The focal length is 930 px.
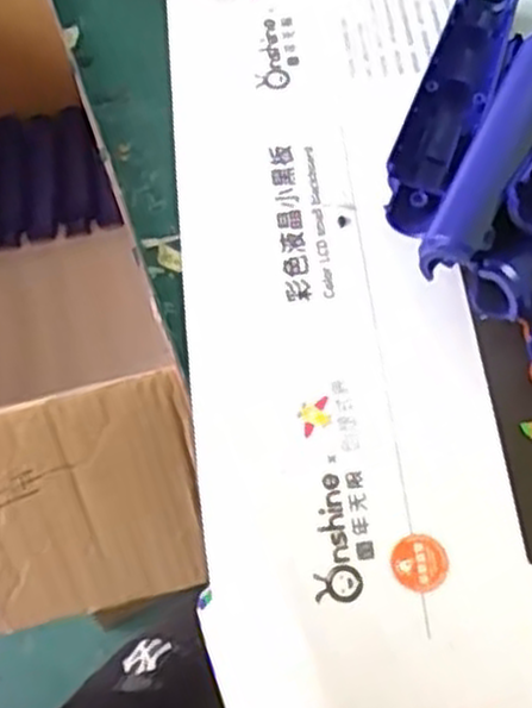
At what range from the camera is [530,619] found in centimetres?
35.2

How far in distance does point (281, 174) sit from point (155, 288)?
88mm

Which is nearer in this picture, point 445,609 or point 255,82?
point 445,609

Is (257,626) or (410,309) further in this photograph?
(410,309)

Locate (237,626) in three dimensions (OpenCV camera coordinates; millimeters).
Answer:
(-11, 105, 363)

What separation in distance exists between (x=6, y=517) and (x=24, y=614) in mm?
91

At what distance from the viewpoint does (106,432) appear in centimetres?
57.3

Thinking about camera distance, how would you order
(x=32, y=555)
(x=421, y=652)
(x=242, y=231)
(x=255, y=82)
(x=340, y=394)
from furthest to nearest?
(x=32, y=555)
(x=255, y=82)
(x=242, y=231)
(x=340, y=394)
(x=421, y=652)

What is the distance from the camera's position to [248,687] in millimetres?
352

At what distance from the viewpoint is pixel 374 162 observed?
0.468 metres

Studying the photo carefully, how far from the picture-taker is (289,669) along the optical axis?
1.147 ft

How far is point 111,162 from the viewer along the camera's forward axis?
47.7cm

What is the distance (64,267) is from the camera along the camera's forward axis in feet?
3.307

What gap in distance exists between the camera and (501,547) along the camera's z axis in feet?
1.205

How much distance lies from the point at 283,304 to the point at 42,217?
0.630 metres

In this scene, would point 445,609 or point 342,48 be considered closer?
point 445,609

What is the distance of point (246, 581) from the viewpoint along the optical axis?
36.8 cm

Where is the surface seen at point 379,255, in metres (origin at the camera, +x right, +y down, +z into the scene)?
(0.054, -0.047, 0.440)

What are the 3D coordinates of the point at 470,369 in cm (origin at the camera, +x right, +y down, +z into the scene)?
(9.1, 0.7, 40.9)

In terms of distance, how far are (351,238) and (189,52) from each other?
146 millimetres

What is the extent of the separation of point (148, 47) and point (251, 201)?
12.4 centimetres

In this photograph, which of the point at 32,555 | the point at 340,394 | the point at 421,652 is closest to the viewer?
the point at 421,652
